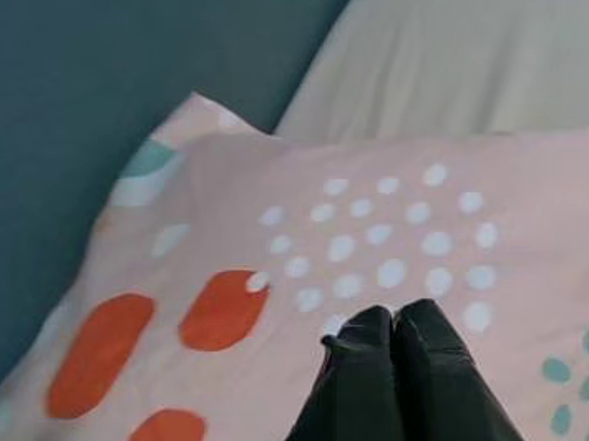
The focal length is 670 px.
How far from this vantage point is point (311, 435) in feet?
0.240

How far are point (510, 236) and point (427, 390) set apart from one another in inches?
10.25

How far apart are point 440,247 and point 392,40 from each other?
1.495ft

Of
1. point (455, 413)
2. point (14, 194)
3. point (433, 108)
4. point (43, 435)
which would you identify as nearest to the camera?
point (455, 413)

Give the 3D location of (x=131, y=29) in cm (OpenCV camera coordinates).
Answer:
(-11.9, -14.0, 50.2)

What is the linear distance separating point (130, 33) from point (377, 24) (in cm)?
34.5

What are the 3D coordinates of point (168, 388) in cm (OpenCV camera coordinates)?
(-5.8, 7.7, 30.6)

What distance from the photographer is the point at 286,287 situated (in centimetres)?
32.5

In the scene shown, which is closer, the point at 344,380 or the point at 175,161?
the point at 344,380

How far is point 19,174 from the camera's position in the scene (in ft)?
1.390

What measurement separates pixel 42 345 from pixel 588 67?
0.504 m

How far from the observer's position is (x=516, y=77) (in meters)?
0.617

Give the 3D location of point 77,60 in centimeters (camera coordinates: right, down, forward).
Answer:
(-14.5, -10.7, 45.9)

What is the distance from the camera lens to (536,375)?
28.7cm

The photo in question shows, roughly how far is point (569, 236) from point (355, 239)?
105mm

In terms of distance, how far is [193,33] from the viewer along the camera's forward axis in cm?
56.8

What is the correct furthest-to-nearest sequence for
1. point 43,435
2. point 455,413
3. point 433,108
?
point 433,108 → point 43,435 → point 455,413

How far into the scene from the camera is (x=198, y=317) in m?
0.329

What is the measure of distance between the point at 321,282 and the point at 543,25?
18.31 inches

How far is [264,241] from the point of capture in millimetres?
348

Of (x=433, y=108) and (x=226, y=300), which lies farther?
(x=433, y=108)

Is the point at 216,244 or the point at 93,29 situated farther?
the point at 93,29

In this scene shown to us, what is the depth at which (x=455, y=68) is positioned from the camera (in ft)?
2.152
